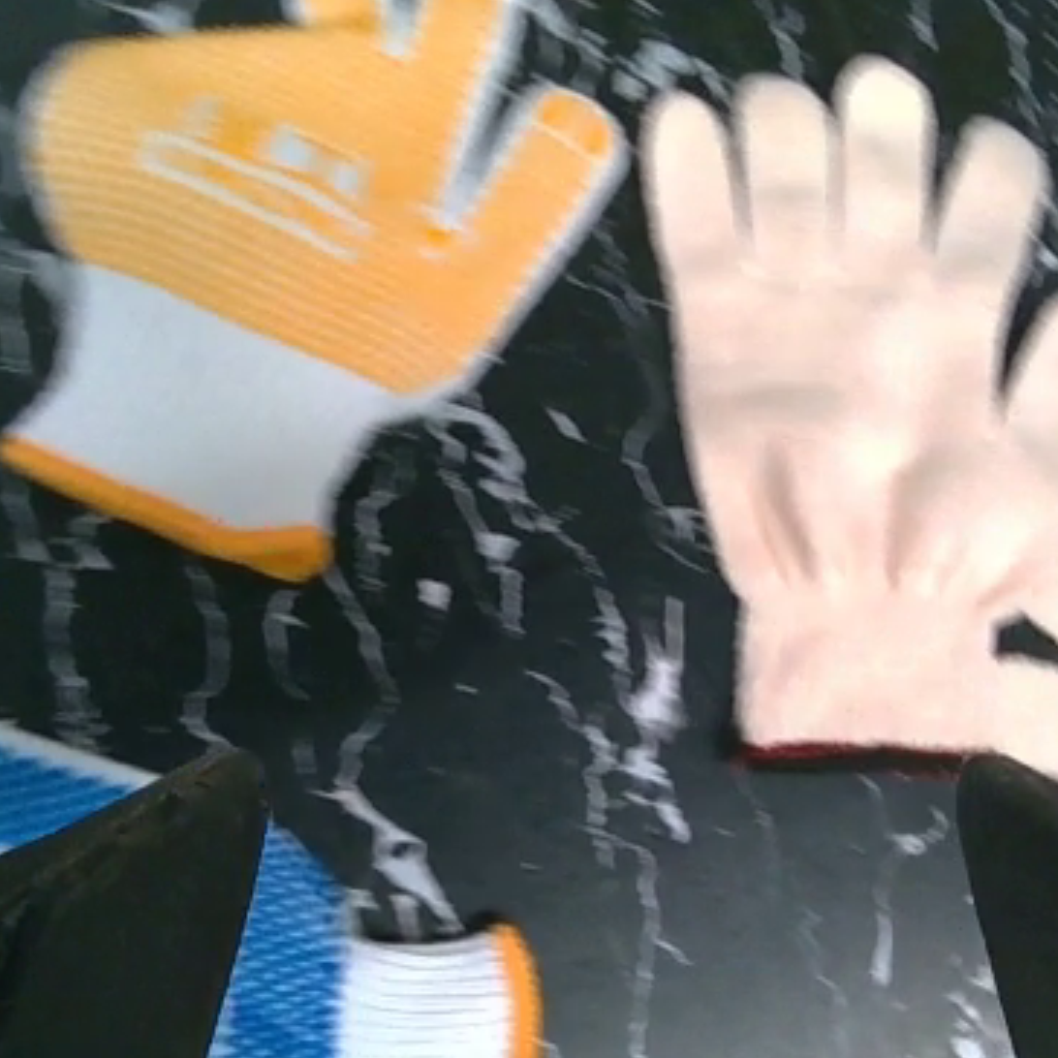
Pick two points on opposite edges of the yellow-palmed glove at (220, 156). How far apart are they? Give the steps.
Actual size ~ 12.4 cm
Endpoints: (75, 46), (487, 359)
Apparent size = sqrt((487 - 75)**2 + (359 - 46)**2) = 517 px
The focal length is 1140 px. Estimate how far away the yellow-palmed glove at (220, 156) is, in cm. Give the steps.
Distance = focal length * actual size / apparent size = 1140 * 12.4 / 517 = 27.3 cm
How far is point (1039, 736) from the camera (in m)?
0.325
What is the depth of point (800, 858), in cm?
30.9
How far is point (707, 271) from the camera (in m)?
0.328
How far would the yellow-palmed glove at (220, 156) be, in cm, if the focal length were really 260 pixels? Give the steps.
Distance = focal length * actual size / apparent size = 260 * 12.4 / 517 = 6.2 cm
